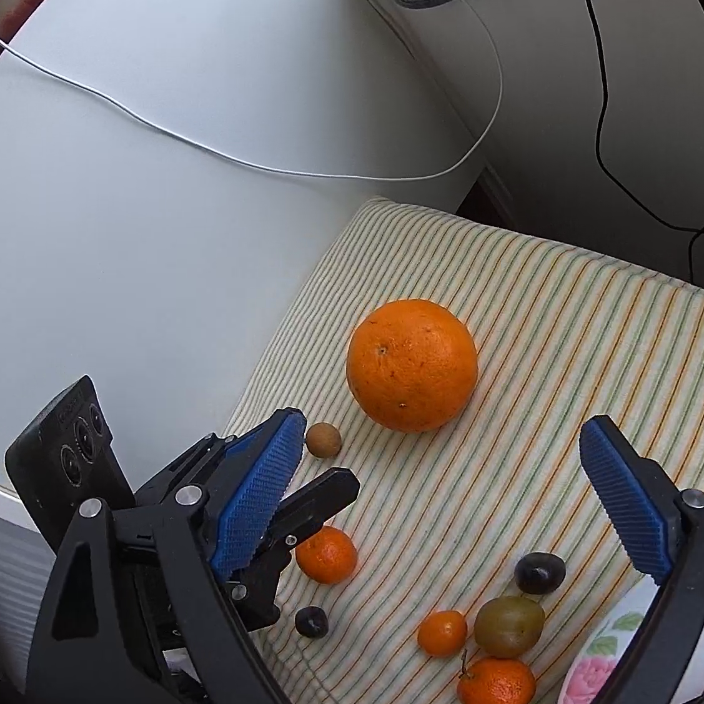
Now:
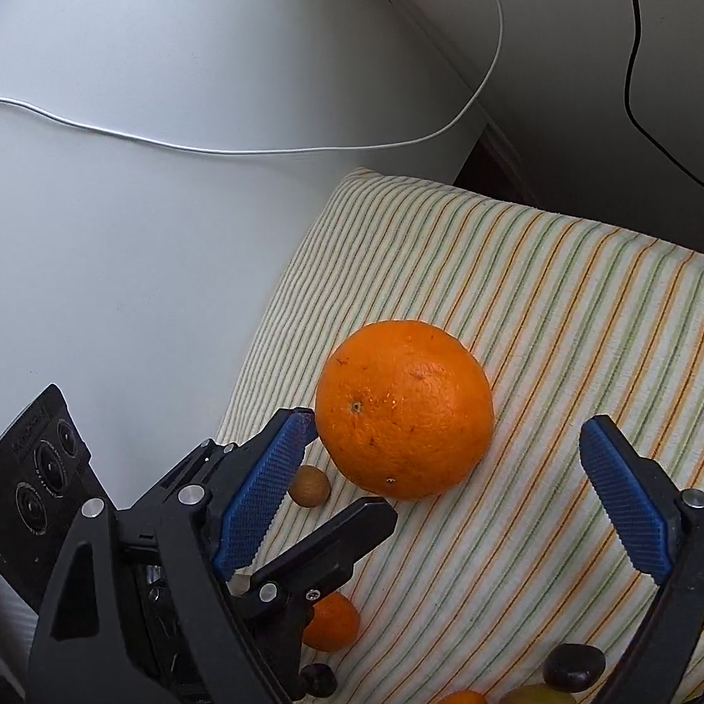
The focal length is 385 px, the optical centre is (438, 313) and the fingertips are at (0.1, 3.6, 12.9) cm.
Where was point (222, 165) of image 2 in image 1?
[268, 180]
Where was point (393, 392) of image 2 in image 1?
[410, 339]
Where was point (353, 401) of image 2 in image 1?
[380, 347]
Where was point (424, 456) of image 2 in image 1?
[428, 385]
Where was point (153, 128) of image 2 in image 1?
[216, 139]
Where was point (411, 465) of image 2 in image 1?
[419, 392]
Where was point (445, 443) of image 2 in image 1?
[443, 376]
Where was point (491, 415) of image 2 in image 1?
[476, 366]
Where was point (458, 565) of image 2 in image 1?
[446, 492]
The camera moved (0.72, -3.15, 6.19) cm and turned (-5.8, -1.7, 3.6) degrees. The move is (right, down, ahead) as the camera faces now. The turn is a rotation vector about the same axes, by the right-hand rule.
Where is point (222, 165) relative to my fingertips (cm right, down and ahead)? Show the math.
Same point in image 1: (268, 180)
Lens distortion: too large to triangulate
Depth ~ 23.1 cm
Right of the camera ~ -15.5 cm
Down from the camera ~ -10.7 cm
From the fingertips = (right, down, depth) - fingertips = (-15.5, -10.7, 23.1) - (0.1, 3.6, 12.9) = (-15.6, -14.3, 10.2) cm
Between the fingers? no
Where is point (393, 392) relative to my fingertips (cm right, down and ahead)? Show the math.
Same point in image 1: (410, 339)
Lens distortion: small
Without the rotation = (410, 339) rotated by (5.8, 1.7, -3.6) degrees = (422, 301)
Disparity in y = 301 - 392 = -91 px
Pixels from centre = 301 - 313 = -12 px
Depth = (focal length * move down - pixels from centre * move ahead) / disparity = (385 * (-3.15) - (-12) * 6.19) / (-91) = (-1212.75 - (-74.28)) / (-91) = -1138.47 / (-91) = 12.5 cm
Right of the camera = (x - centre x) * depth / focal length = (393 - 438) * 12.5 / 385 = -1.5 cm
Down from the camera = (y - centre y) * depth / focal length = (392 - 313) * 12.5 / 385 = 2.6 cm
From the fingertips = (right, down, depth) - fingertips = (-1.5, 2.6, 12.5) - (0.1, 3.6, 12.9) = (-1.6, -1.0, -0.4) cm
Between the fingers? maybe
